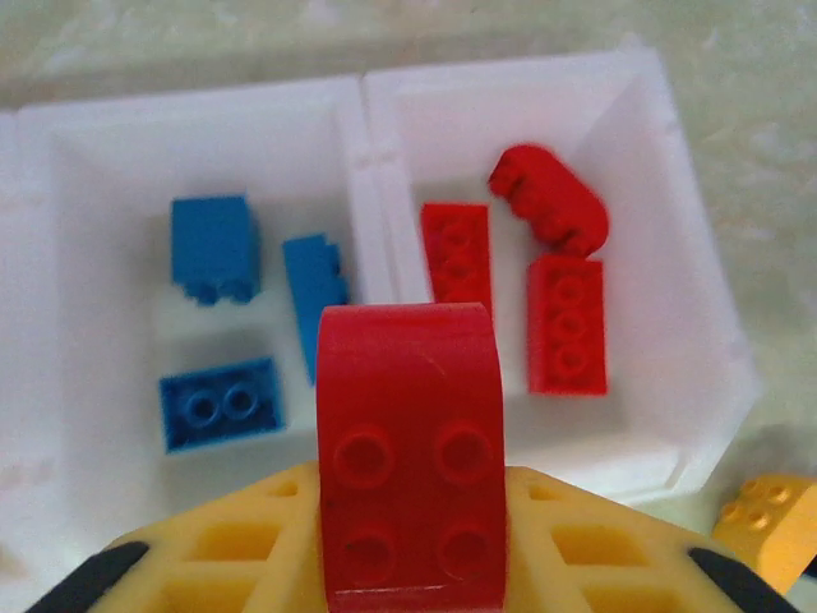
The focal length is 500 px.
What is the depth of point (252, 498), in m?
0.08
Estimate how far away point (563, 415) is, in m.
0.24
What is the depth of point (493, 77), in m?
0.19
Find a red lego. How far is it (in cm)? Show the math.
Pixel: (410, 390)
Edge pixels: (319, 461), (503, 456)
Span in pixels = sqrt((503 - 319)**2 + (461 - 456)**2) = 184 px
Physical span ~ 2.9 cm
Distance = focal length * physical span / span in pixels = 500 * 2.9 / 184 = 7.9 cm
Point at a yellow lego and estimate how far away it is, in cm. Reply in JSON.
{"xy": [767, 526], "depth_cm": 21.5}
